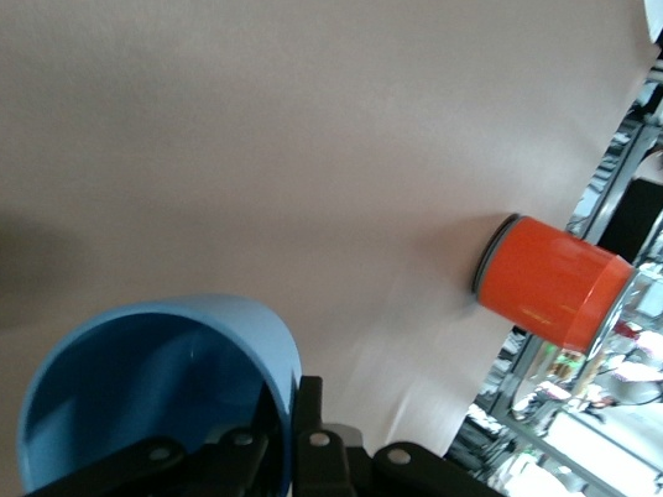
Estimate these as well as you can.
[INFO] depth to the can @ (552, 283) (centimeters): 76.4
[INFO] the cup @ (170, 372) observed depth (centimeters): 20.6
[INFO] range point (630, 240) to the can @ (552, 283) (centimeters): 128.3
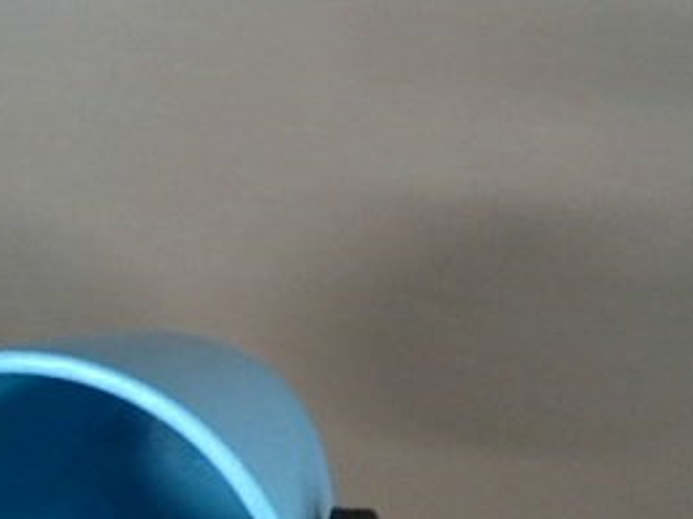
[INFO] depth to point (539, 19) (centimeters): 30.6
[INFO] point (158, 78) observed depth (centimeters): 31.2
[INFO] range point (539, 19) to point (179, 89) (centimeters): 11.0
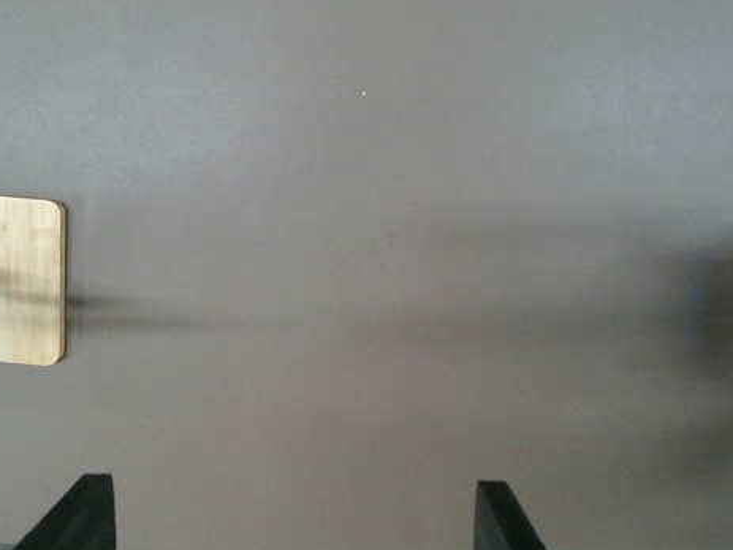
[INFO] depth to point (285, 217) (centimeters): 58.1
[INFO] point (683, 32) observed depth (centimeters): 57.9
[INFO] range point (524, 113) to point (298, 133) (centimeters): 21.2
